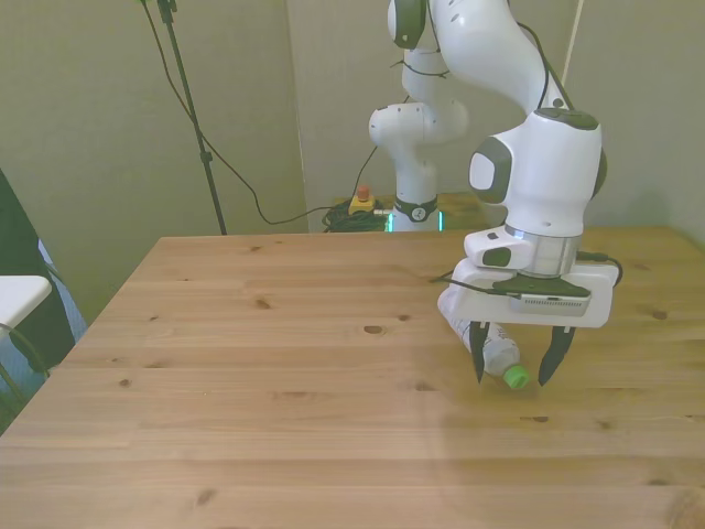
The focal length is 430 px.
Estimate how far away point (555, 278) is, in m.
0.51
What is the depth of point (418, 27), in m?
0.73
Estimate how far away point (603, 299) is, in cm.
52.3
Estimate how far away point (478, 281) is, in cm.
52.9
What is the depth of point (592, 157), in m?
0.45
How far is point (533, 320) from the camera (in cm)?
53.9
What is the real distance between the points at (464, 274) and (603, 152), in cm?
24.5
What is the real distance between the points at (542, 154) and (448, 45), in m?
0.28
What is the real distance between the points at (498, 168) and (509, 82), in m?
0.21
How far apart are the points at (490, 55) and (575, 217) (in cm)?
28.6
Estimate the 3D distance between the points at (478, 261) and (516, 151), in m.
0.13
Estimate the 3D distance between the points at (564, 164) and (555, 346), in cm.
24.1
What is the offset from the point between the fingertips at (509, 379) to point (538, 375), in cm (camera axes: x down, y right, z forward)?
-0.5, 4.0, 0.2
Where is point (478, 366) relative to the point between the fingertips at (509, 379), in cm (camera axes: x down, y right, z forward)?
-2.2, -4.7, -1.7
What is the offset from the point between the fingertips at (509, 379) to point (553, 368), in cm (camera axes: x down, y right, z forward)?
-2.1, 5.0, -2.3
